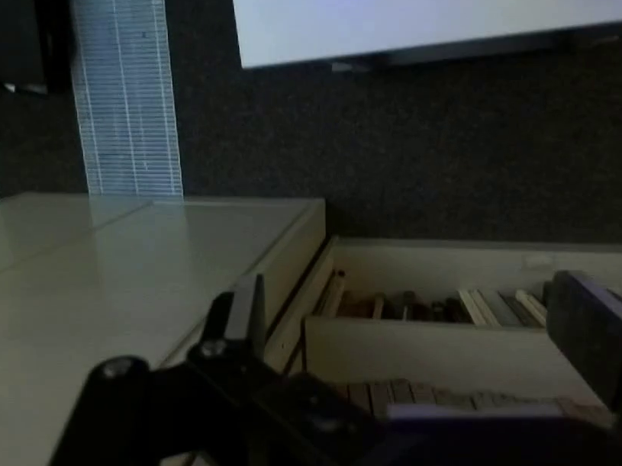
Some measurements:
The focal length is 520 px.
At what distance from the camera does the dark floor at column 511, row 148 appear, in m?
1.25 m

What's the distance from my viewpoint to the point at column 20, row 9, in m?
1.29 m

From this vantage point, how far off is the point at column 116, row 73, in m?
1.40 m

